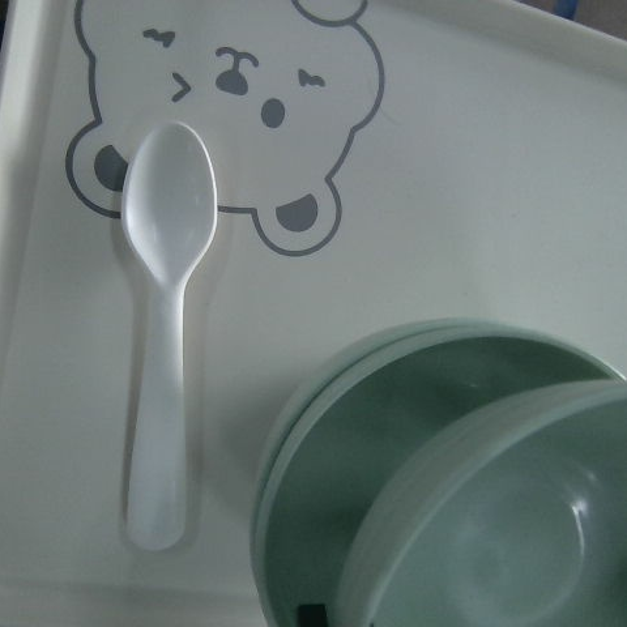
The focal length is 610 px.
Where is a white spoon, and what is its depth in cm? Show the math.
Location: (166, 301)
Endpoints: (169, 123), (169, 546)
Apparent size = 546 - 123 = 423 px
Real size ≈ 16.0 cm
Distance = focal length * real size / apparent size = 610 * 16.0 / 423 = 23.1 cm
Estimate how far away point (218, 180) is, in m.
0.23
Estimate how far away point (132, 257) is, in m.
0.22
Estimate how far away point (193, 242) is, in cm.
22.0
